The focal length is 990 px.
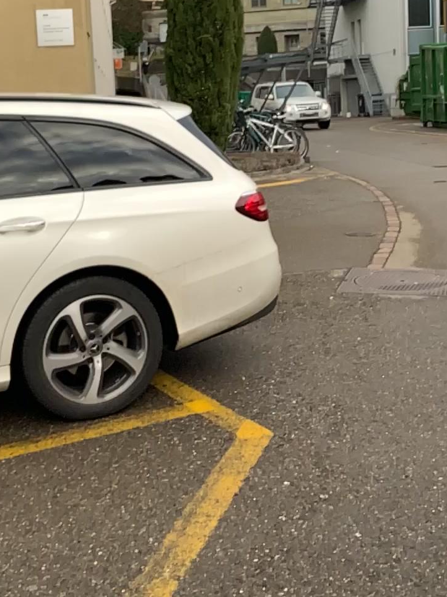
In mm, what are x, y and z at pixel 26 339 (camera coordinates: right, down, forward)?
(-872, 177, 4437)

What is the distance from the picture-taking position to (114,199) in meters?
4.68

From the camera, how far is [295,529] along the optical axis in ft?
11.4

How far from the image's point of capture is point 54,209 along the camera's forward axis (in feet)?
14.8

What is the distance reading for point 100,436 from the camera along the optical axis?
14.2 feet

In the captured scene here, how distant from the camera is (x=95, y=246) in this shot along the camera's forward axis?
442cm

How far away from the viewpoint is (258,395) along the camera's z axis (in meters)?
4.75

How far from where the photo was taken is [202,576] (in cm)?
320

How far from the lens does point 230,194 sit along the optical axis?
4.90 metres

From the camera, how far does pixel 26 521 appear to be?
3.60 metres
